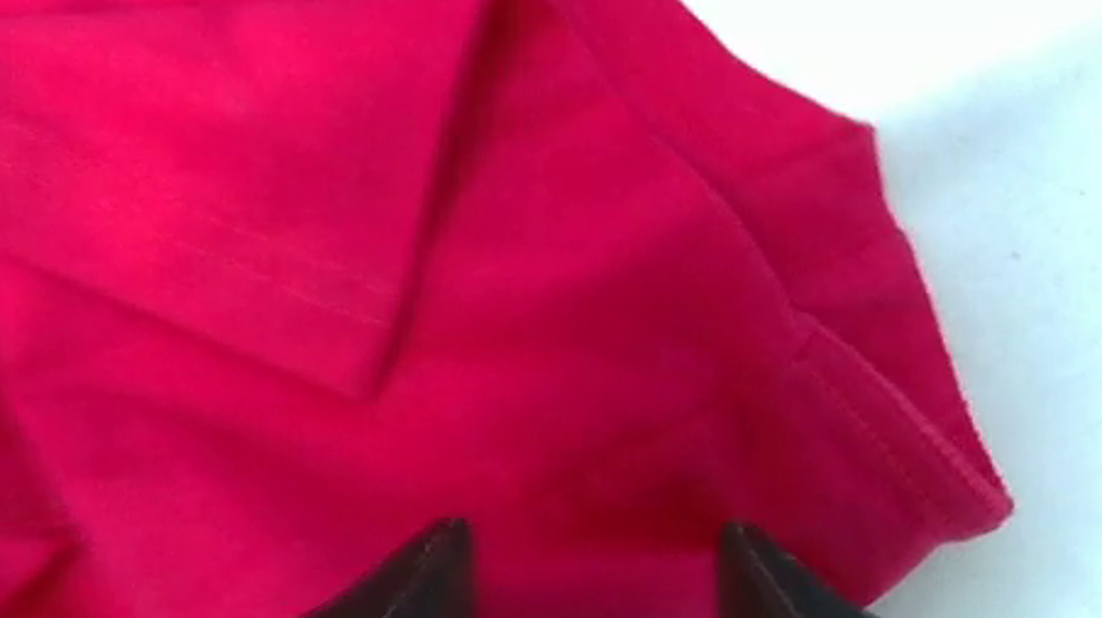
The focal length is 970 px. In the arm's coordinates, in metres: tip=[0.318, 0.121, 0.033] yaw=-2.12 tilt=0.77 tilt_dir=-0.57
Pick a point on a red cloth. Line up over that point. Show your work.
Red cloth: at (262, 245)
Spot straight below the gripper: (575, 501)
Error right in the picture ≈ -0.057 m
Error up in the picture ≈ 0.045 m
Picture right, in the arm's axes = (cos(yaw), sin(yaw)) = (cos(-2.12), sin(-2.12)) = (-0.522, -0.853)
Picture up, in the arm's axes = (-sin(yaw), cos(yaw)) = (0.853, -0.522)
Move = error right × picture right + error up × picture up = -0.057 × (-0.522, -0.853) + 0.045 × (0.853, -0.522) = (0.068, 0.025) m
Target = tip + move = (0.318, 0.121) + (0.068, 0.025) = (0.386, 0.146) m
Distance to move = √(0.068² + 0.025²) = 0.072 m
Lined up before moving (within 0.02 m)? 0.072 ≥ 0.02, so no
